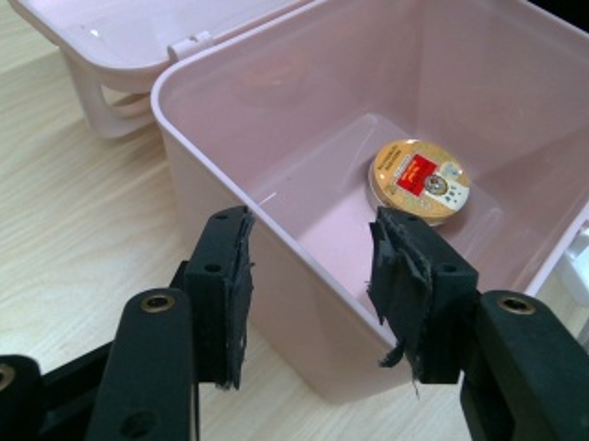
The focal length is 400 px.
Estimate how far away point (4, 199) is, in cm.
26.8
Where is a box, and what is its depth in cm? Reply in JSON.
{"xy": [473, 76], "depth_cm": 27.1}
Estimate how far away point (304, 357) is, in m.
0.201
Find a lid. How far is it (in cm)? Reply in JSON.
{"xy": [120, 32], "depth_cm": 23.3}
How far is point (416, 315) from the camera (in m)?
0.080
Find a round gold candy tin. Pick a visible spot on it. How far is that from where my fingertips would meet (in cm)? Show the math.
Where the fingertips would meet: at (313, 246), depth ≈ 11.4 cm
Round gold candy tin: at (418, 179), depth ≈ 28.3 cm
Forward = object depth - fingertip depth = 28.3 - 11.4 = 16.9 cm
Right of the fingertips ≈ 8.9 cm
Down from the fingertips ≈ -3.7 cm
Straight-line distance = √(forward² + right² + down²) = √(16.9² + 8.9² + (-3.7)²) = 19.5 cm
